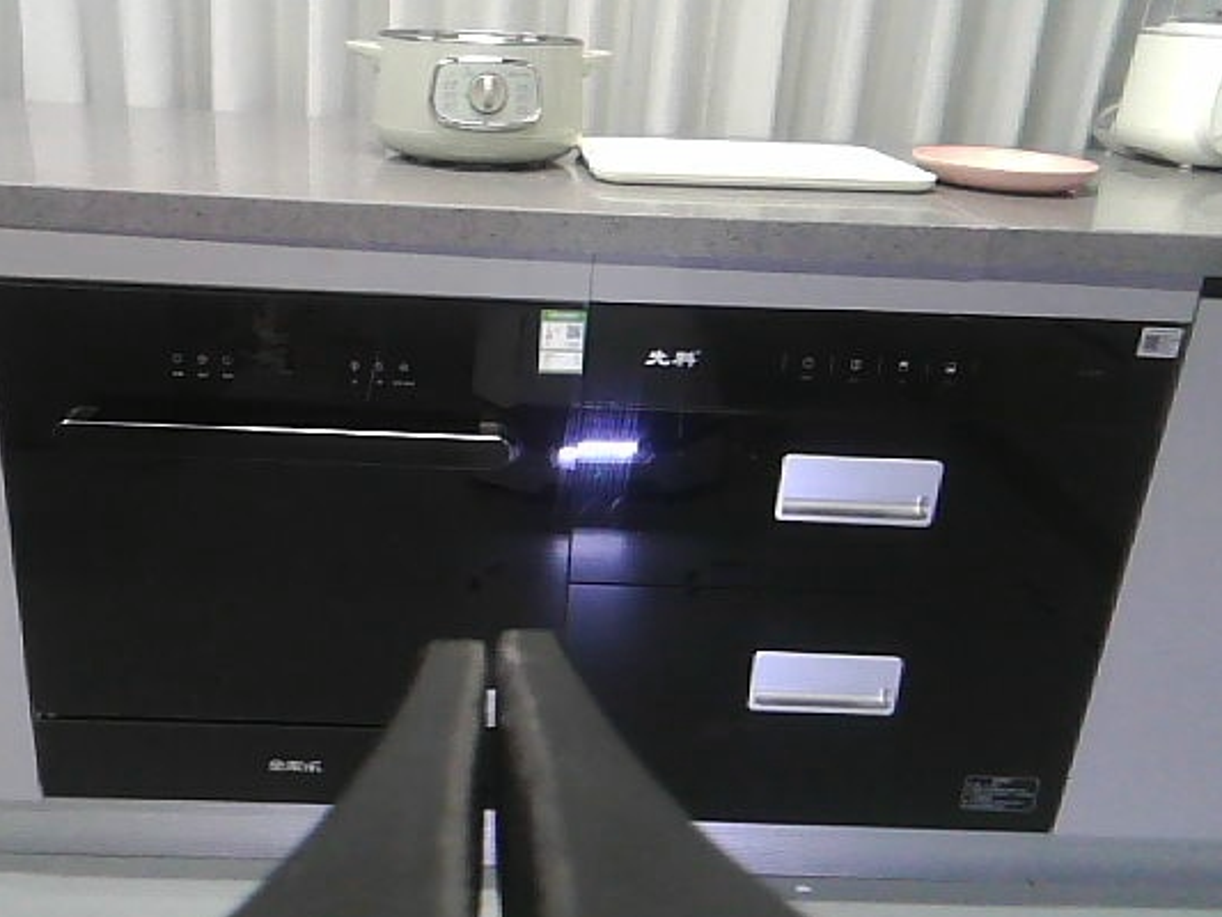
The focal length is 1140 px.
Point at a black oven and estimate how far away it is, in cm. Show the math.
Pixel: (817, 542)
Opposite edges: (12, 532), (1119, 574)
Apparent span = √((1119 - 12)² + (574 - 532)²) = 1108 px
Actual span ≈ 114.9 cm
Distance from the camera = focal length · actual span / apparent span = 1140 · 114.9 / 1108 = 118.2 cm
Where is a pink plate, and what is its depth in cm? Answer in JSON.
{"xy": [975, 166], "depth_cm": 122.2}
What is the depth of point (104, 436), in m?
1.12
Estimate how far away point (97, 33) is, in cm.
164.2
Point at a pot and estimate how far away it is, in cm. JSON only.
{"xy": [475, 97], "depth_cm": 118.9}
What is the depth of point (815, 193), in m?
1.19
